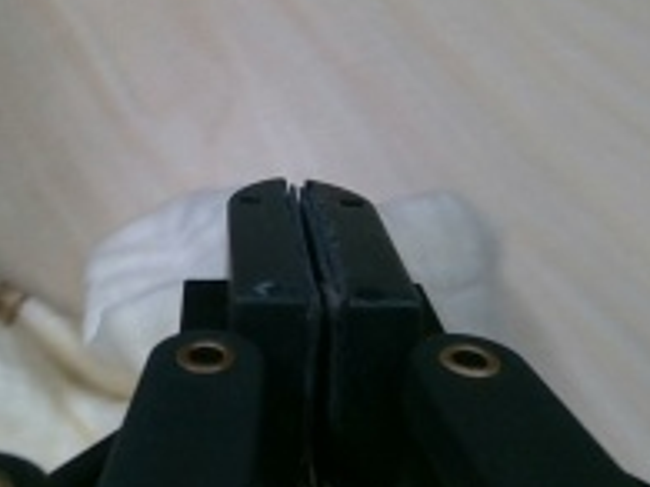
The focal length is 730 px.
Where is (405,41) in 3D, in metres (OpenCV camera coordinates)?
(0.023, -0.060, 0.215)

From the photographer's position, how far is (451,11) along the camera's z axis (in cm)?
22.3

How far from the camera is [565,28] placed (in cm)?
22.3

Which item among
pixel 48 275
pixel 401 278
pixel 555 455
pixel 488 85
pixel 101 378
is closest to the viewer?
pixel 555 455

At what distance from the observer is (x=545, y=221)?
189 mm

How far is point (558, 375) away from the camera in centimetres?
16.9

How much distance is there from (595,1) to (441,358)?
19.2cm

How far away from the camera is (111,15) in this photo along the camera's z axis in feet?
0.69

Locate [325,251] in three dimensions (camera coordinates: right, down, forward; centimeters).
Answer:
(0.0, 0.1, 9.0)

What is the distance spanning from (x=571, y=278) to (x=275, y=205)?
104 millimetres

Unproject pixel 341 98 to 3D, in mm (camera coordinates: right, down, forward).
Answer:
(4, -40, 202)

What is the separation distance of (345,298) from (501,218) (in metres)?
0.12

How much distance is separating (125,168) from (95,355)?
57mm

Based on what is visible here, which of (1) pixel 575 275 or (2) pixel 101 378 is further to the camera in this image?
(1) pixel 575 275

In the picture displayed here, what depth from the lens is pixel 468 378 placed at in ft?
0.23

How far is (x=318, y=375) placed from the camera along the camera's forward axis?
3.21 inches

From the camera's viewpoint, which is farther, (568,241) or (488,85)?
(488,85)

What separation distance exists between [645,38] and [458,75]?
0.06m

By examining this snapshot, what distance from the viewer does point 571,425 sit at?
6.5 cm

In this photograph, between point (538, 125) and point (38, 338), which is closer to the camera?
point (38, 338)

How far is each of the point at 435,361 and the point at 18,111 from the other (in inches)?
6.19

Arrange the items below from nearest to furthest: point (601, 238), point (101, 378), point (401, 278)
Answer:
point (401, 278)
point (101, 378)
point (601, 238)

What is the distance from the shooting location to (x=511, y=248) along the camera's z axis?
18.4 cm
